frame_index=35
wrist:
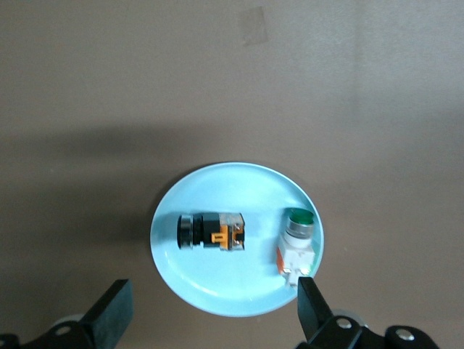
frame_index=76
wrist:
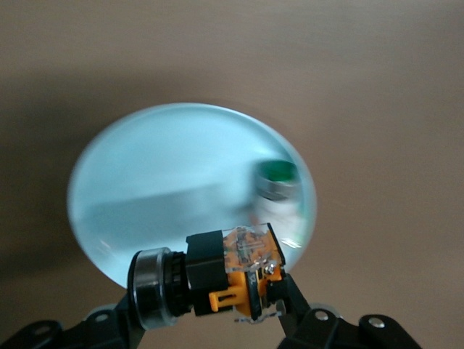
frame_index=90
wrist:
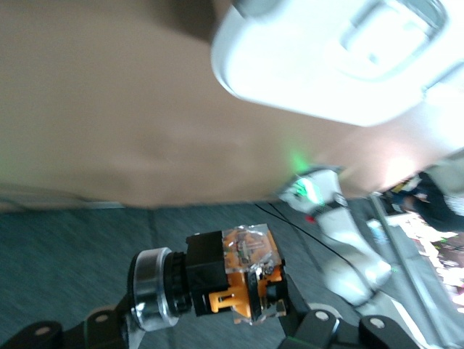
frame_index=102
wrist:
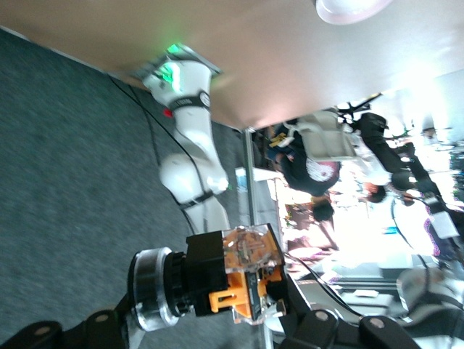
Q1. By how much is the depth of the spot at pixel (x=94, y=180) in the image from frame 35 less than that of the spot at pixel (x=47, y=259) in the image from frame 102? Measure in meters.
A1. 0.396 m

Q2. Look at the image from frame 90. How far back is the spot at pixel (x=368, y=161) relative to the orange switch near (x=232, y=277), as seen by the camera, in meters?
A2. 0.938 m

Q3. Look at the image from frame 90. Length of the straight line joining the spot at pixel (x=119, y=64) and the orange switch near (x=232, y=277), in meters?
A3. 0.385 m

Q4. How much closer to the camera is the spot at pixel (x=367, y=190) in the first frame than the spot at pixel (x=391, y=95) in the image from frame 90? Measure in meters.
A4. 0.082 m

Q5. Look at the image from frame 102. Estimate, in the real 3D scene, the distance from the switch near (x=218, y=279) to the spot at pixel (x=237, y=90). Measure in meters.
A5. 1.038 m

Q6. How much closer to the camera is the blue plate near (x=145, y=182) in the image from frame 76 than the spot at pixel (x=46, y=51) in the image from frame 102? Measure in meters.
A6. 0.544 m

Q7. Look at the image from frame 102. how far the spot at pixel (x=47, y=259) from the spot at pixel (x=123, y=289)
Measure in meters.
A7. 0.253 m

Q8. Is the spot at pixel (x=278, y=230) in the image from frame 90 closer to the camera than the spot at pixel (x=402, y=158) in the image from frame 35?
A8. no

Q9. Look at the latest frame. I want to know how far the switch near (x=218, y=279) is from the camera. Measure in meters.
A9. 0.117 m

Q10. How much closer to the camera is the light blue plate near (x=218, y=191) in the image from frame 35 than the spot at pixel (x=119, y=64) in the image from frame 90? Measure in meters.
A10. 0.104 m

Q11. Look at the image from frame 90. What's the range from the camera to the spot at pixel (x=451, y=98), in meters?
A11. 0.765 m

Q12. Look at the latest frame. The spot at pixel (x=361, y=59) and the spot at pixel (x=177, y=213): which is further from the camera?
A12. the spot at pixel (x=177, y=213)

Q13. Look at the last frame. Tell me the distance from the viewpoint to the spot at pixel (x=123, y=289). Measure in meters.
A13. 0.863 m

